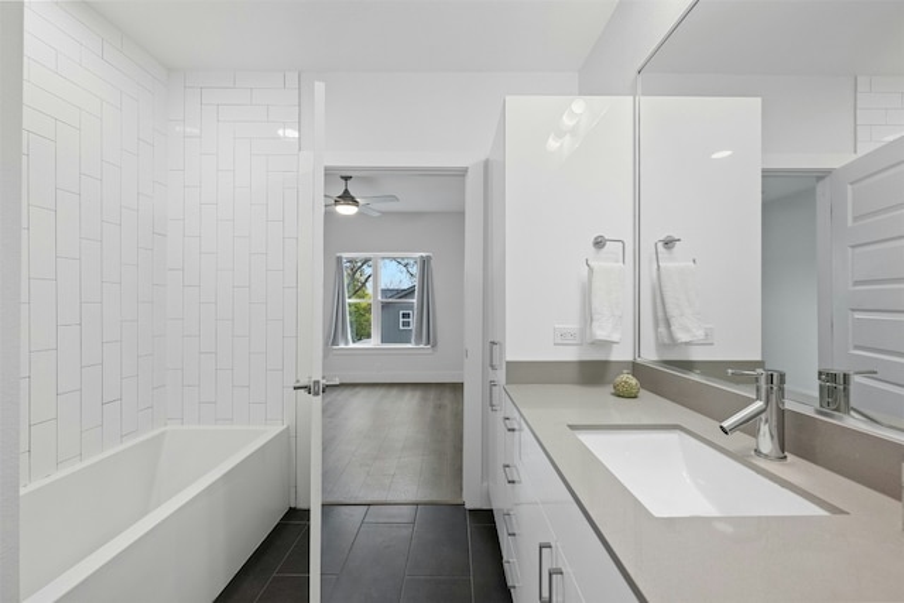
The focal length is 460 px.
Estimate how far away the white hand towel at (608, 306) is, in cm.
186.2
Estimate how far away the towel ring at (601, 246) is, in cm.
194.3
